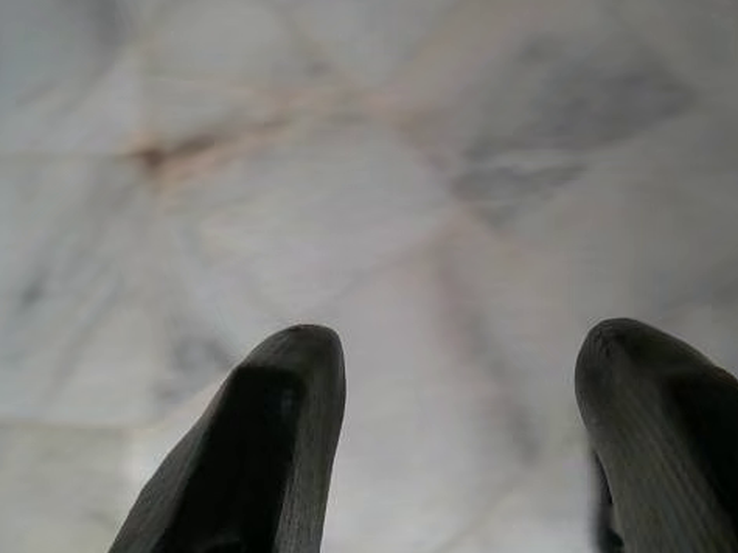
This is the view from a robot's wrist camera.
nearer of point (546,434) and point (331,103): Point (546,434).
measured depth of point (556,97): 773 millimeters.
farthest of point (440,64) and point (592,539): Point (440,64).
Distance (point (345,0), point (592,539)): 682 millimeters.
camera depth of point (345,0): 807 millimeters.
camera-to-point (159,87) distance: 838 millimeters.
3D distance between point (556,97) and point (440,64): 148 millimeters.
